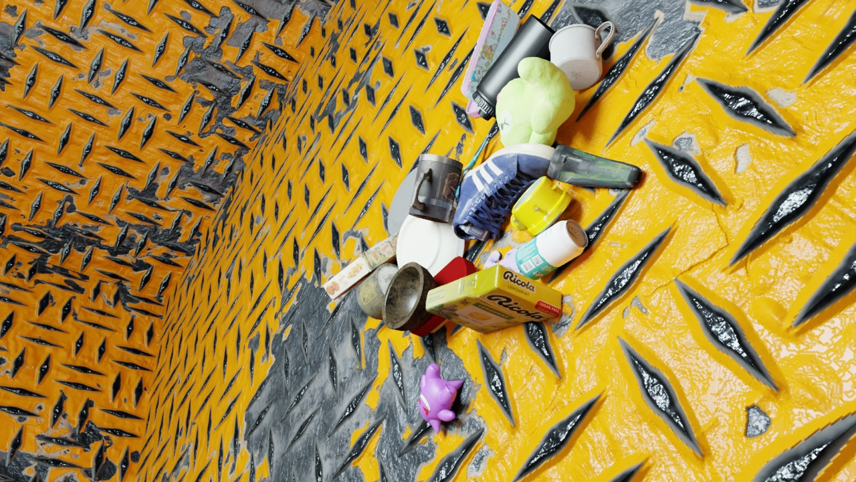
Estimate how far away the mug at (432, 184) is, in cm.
107.9
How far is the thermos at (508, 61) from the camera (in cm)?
112.8
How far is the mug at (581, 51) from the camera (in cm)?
98.0
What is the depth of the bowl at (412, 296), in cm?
106.0
